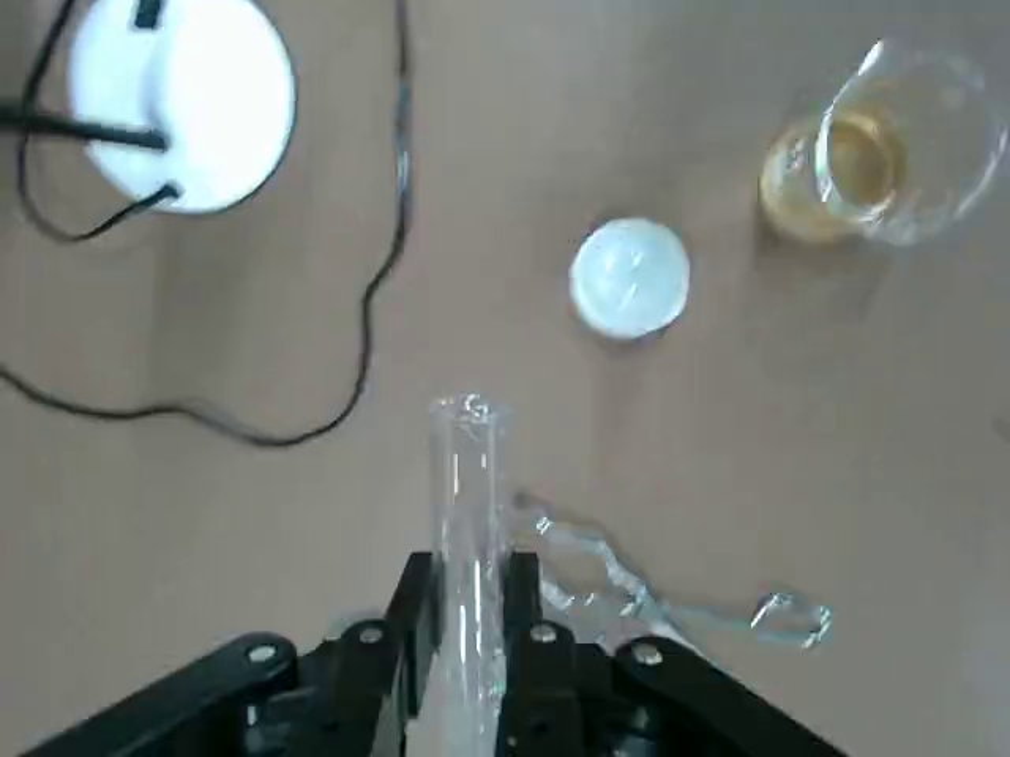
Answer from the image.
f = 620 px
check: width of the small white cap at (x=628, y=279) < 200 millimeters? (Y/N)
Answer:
Y.
